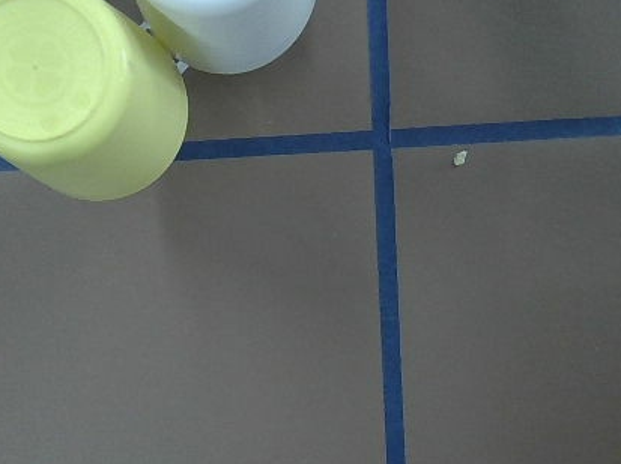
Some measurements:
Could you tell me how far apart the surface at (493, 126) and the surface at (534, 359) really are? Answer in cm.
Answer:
12.2
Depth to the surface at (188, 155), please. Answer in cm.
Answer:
36.5
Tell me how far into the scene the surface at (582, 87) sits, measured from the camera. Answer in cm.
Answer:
37.2
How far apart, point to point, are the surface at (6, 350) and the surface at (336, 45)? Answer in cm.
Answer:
23.7
